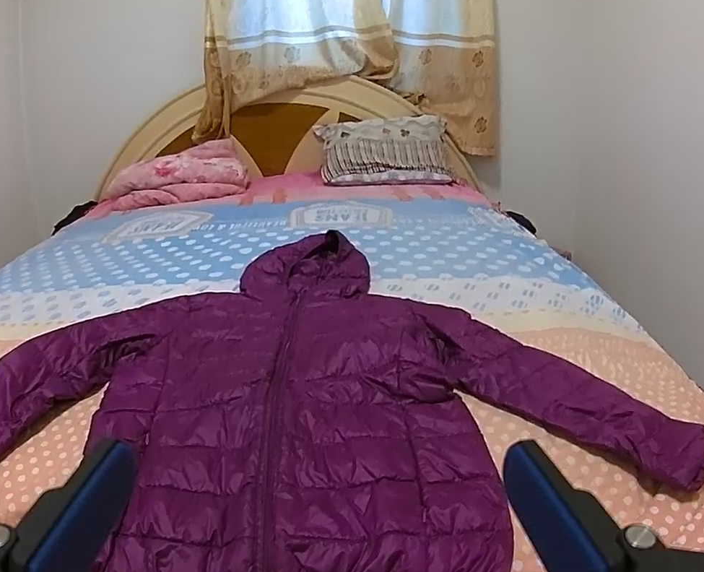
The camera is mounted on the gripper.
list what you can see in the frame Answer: There's a hooded jacket, a bed with a headboard, a patterned pillow, a folded pink blanket, curtains and two gripper fingers.
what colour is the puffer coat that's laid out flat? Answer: The coat is purple.
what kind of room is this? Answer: It looks like a bedroom with plain light walls and a curtained window.
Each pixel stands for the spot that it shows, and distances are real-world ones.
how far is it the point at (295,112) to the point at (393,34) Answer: 0.58 m
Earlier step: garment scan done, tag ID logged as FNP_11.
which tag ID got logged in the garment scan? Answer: FNP_11
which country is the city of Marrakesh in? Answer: Morocco
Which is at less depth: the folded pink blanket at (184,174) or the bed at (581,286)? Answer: The bed
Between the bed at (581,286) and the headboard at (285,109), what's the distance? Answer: 1.53 m
